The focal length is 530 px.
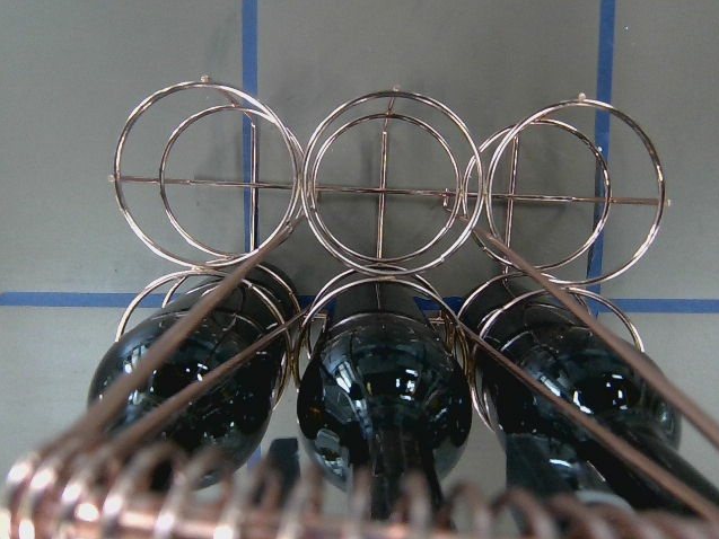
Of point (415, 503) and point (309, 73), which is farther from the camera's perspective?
point (309, 73)

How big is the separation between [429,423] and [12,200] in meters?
0.341

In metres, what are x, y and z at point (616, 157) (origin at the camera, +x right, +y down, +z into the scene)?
(0.174, -0.076, 0.353)

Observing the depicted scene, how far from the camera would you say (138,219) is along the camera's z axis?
0.360 metres

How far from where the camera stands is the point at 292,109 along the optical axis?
13.81 inches

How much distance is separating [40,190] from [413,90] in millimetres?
262

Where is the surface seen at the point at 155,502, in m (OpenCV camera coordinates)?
(-0.055, 0.063, 0.142)

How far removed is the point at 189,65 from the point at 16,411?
0.898ft

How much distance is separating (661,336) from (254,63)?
339mm

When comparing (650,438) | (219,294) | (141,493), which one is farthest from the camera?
(219,294)

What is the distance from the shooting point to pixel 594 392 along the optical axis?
196mm

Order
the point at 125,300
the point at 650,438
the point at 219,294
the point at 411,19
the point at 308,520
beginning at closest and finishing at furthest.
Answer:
the point at 308,520 → the point at 650,438 → the point at 219,294 → the point at 411,19 → the point at 125,300

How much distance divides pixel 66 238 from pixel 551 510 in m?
0.355

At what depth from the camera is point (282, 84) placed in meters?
0.349

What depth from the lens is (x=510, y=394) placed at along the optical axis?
22.2 cm

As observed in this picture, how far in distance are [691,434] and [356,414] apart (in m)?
0.331

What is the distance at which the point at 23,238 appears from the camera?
362 mm

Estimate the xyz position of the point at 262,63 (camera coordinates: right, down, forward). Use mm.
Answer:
(-64, -136, 348)

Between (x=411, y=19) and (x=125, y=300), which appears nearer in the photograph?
(x=411, y=19)

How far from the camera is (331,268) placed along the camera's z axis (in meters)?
0.363

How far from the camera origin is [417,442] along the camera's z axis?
0.464ft

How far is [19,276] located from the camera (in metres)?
0.365

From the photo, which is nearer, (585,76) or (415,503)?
(415,503)
